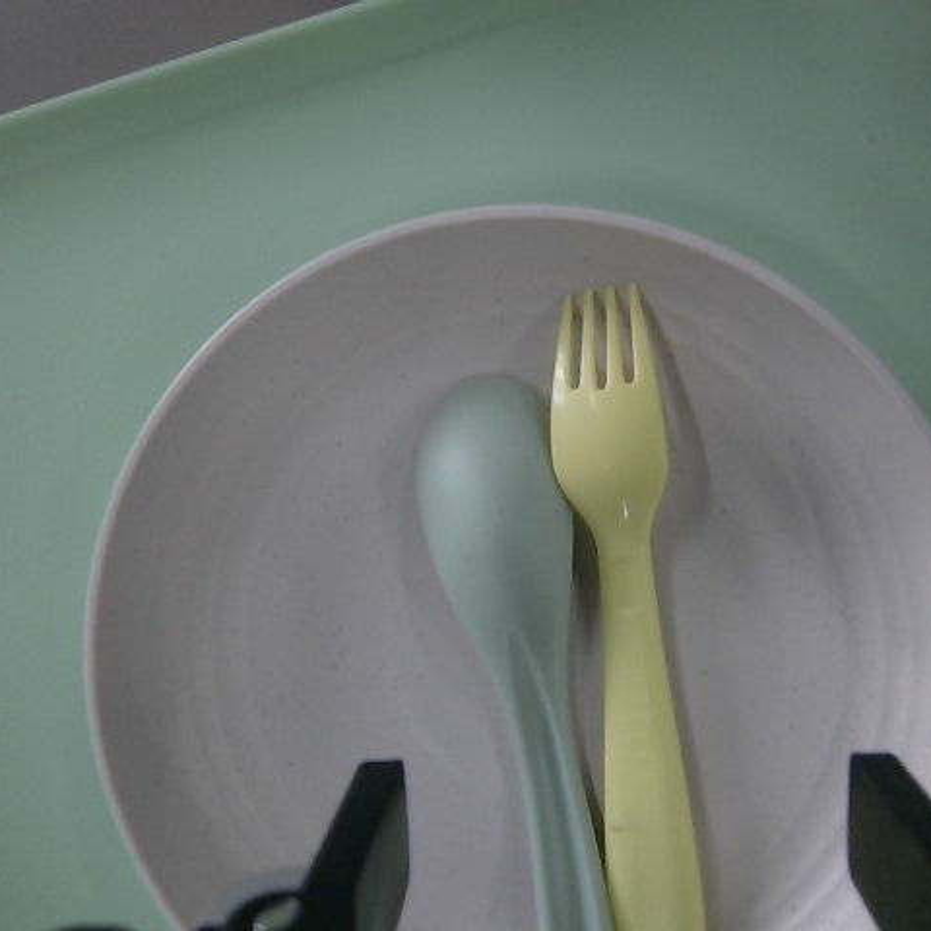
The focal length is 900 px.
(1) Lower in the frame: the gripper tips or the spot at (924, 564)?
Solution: the gripper tips
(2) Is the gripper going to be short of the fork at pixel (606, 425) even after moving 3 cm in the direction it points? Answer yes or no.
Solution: yes
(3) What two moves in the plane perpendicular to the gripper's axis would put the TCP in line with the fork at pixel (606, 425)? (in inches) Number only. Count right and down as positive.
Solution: (-0.1, -2.5)
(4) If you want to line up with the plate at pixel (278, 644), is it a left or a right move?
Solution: left
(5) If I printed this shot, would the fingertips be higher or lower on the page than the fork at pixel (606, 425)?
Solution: lower
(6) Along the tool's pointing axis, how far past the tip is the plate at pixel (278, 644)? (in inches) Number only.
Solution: 2.3
